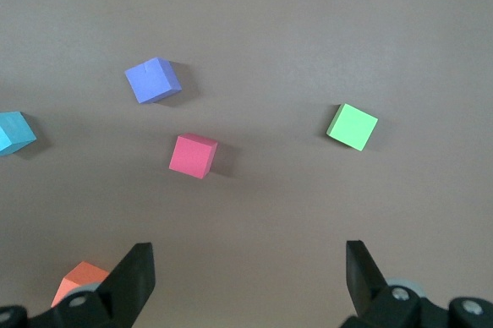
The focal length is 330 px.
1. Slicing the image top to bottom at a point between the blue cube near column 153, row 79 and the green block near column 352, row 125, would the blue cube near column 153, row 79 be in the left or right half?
left
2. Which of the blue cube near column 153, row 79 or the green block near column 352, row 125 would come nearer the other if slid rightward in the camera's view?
the blue cube
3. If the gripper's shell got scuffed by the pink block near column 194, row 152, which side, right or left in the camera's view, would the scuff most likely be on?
left
